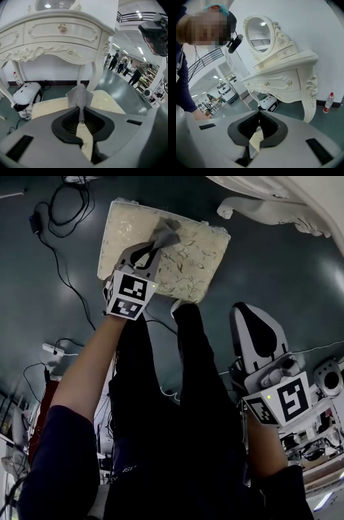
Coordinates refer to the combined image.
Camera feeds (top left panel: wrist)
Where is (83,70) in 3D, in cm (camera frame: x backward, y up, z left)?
(-73.9, 21.4, 0.2)

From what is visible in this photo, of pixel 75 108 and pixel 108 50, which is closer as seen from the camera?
pixel 75 108

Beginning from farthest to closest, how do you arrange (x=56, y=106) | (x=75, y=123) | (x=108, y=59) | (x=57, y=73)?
(x=108, y=59) > (x=57, y=73) > (x=56, y=106) > (x=75, y=123)

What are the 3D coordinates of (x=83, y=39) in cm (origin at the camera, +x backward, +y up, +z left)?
(-17.7, 20.2, -0.2)

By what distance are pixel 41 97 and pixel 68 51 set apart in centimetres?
62.7

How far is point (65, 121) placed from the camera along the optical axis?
0.198 feet

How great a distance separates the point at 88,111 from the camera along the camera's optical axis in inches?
3.33

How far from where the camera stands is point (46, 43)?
5.68 inches

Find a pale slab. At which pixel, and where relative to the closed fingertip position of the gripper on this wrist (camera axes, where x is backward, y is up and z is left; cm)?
(49, 106), offset (-2.8, -2.8, 12.1)

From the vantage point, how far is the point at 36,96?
379 mm

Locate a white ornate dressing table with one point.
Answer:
[52,36]

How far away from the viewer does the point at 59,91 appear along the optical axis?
0.673 metres

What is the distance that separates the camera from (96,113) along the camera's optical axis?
0.074 meters

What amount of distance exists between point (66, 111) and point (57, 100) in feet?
0.347

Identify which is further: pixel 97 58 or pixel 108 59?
pixel 108 59

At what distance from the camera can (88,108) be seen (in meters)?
0.093

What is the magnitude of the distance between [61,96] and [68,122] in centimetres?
63.2

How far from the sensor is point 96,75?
1.137ft

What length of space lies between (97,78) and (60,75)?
0.557 meters
